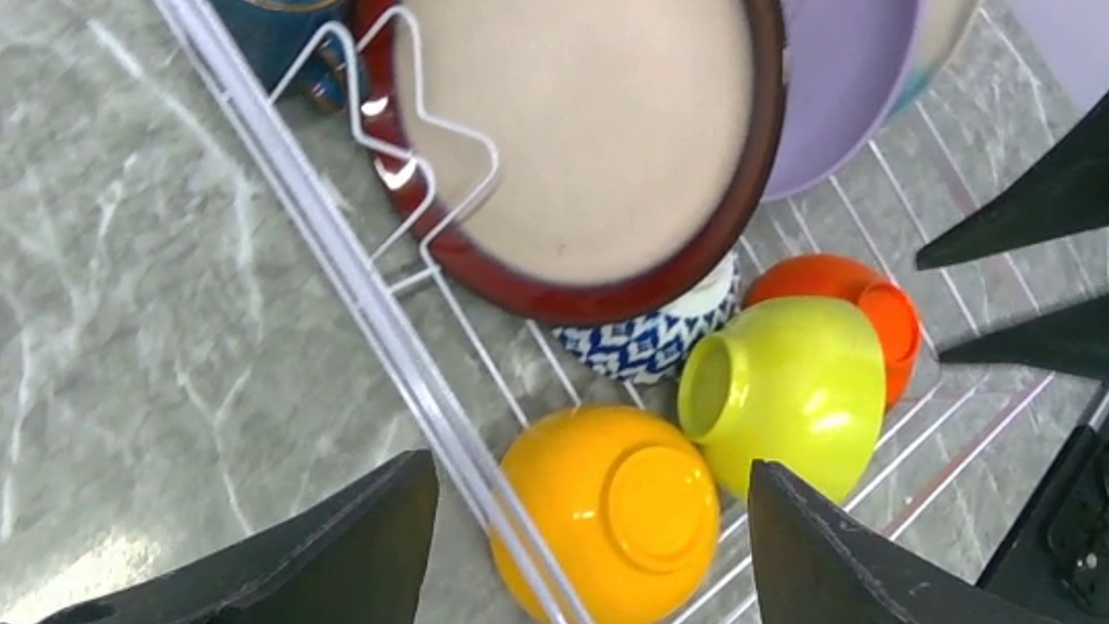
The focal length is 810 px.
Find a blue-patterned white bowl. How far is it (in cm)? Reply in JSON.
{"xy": [641, 350], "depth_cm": 39.2}
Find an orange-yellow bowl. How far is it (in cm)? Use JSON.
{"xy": [614, 488], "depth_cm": 33.4}
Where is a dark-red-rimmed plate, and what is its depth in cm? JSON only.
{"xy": [599, 15], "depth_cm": 31.3}
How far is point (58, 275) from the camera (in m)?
0.333
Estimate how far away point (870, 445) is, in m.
0.365
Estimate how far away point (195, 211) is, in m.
0.363
